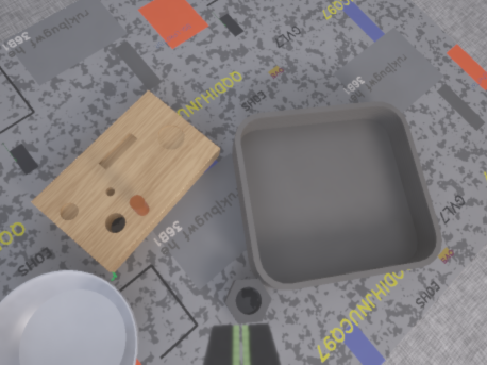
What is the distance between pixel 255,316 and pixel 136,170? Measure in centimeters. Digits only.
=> 18
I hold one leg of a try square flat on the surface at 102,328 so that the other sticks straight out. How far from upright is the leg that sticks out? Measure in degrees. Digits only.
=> 0
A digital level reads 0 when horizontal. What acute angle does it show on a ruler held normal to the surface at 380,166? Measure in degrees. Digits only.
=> 90
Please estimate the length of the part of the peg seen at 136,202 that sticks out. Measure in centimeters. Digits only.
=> 4
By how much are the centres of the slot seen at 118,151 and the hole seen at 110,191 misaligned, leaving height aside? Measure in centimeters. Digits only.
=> 4
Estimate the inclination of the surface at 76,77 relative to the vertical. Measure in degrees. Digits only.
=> 90
